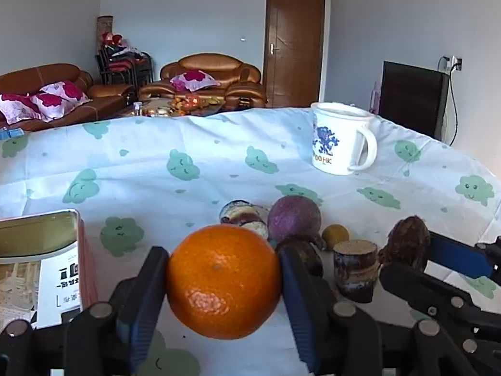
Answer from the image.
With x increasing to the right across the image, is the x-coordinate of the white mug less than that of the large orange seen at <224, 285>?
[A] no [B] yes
A
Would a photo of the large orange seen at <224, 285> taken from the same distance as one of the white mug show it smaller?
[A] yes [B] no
A
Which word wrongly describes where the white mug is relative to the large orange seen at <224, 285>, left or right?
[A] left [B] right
A
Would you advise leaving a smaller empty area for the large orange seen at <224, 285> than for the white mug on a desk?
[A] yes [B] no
A
